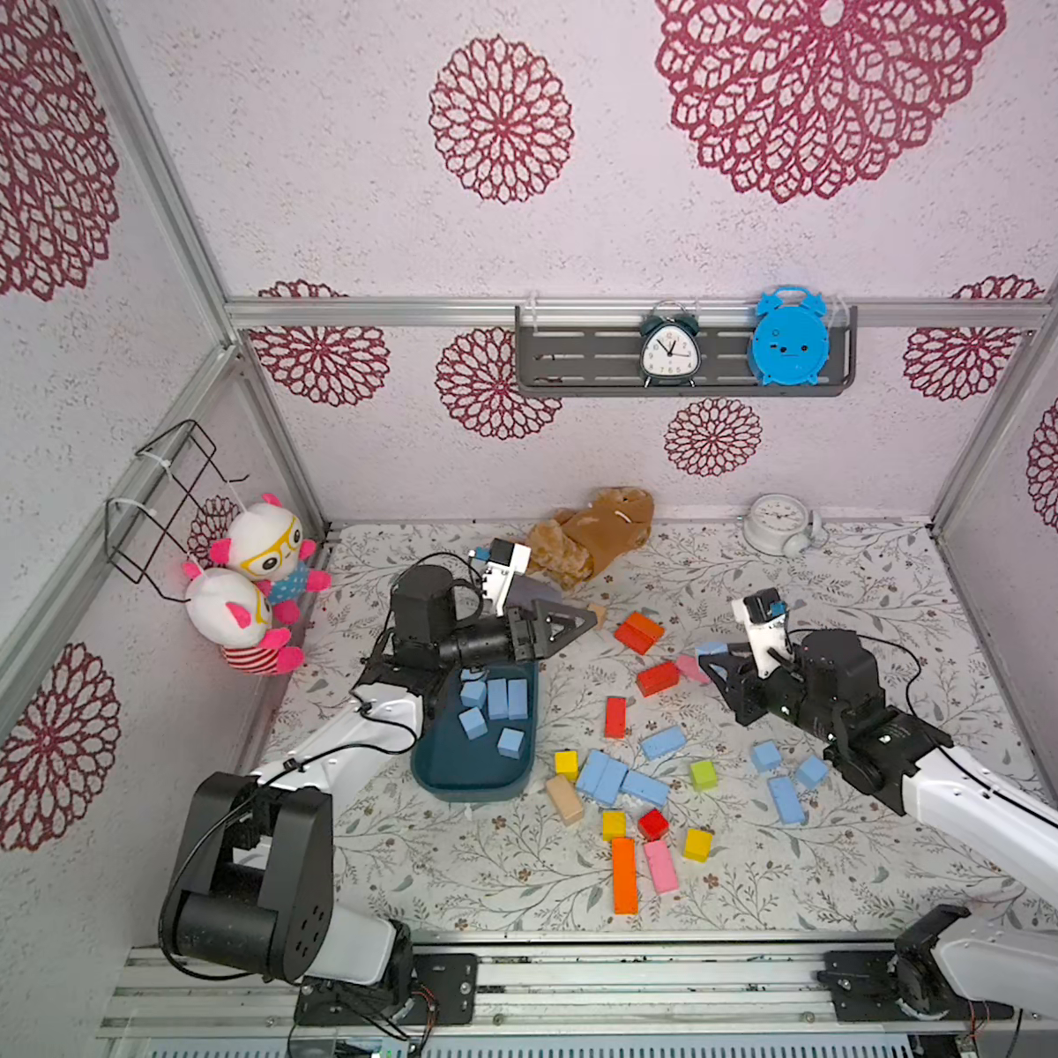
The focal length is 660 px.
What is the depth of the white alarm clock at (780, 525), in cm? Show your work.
Physical span ≈ 14.0 cm
Opposite edges: (754, 499), (806, 551)
Apparent span = √((806 - 754)² + (551 - 499)²) = 74 px
Distance = focal length × physical span / apparent span = 660 × 14.0 / 74 = 124.9 cm
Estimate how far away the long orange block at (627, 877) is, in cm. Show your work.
Physical span ≈ 9.3 cm
Opposite edges: (627, 838), (627, 916)
Apparent span = 916 - 838 = 78 px
Distance = focal length × physical span / apparent span = 660 × 9.3 / 78 = 78.7 cm
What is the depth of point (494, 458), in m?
1.173
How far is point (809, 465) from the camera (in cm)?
119.2
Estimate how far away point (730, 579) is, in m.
1.164
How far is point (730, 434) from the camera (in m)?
1.150
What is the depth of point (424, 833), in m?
0.874
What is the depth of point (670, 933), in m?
0.801
